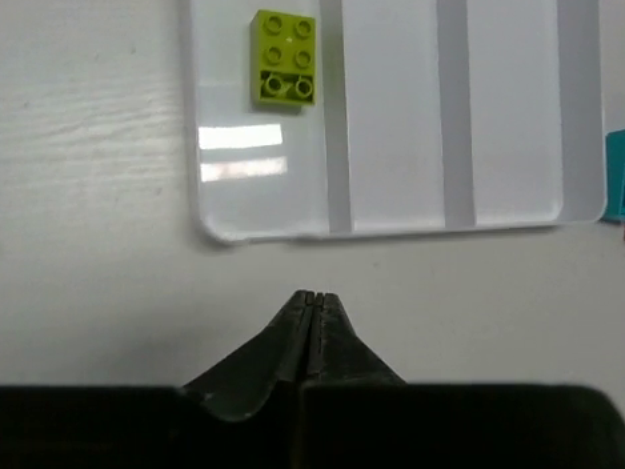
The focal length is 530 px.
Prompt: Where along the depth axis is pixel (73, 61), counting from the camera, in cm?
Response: About 26.2 cm

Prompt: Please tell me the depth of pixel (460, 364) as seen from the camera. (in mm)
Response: About 340 mm

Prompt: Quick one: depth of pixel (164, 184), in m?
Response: About 0.277 m

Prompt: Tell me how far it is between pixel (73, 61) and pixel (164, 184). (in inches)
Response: About 2.9 in

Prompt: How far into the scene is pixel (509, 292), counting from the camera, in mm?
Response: About 354 mm

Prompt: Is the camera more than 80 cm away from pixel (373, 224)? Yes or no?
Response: No

